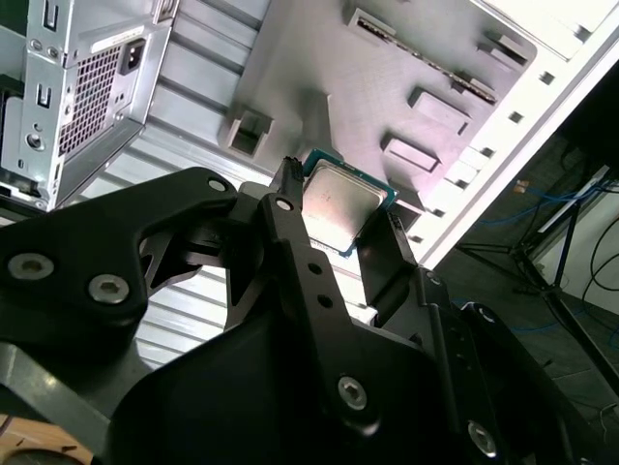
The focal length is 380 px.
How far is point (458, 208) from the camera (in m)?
0.418
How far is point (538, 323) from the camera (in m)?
1.740
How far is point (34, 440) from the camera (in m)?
0.899
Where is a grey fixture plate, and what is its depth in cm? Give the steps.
Pixel: (308, 53)
Opposite edges: (248, 63), (492, 110)
Size in the image = sqrt((492 - 248)**2 + (110 - 63)**2) = 248 px
True size ~ 22.4 cm
Depth = focal length * true size / size in the image = 380 * 22.4 / 248 = 34.3 cm
